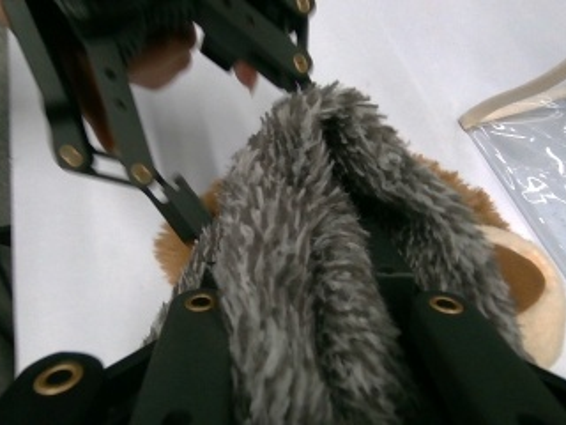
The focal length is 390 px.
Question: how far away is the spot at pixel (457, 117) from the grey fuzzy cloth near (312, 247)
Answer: 25.2 cm

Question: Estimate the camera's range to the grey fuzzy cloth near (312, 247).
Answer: 7.8 cm

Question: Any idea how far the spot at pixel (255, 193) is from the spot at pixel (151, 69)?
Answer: 11.8 cm

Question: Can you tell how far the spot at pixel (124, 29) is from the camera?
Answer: 12.6 cm

